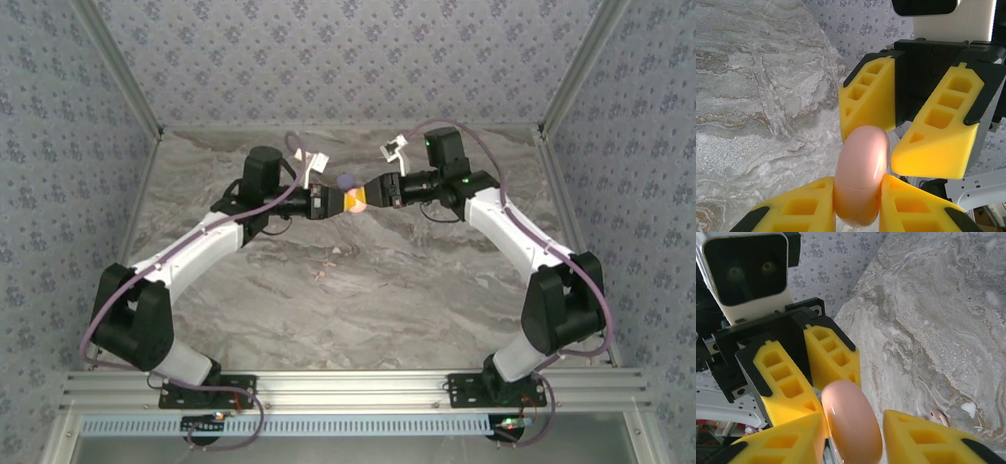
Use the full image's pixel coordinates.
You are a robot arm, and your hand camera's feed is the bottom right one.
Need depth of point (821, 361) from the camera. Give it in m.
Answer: approx. 0.128 m
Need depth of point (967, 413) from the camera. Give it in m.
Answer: approx. 0.271 m
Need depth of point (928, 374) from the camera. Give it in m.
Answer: approx. 0.338 m
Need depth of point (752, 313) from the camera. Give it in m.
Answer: approx. 0.137 m
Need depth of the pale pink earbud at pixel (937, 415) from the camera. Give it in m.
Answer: approx. 0.293 m
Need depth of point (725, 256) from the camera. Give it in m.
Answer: approx. 0.091 m
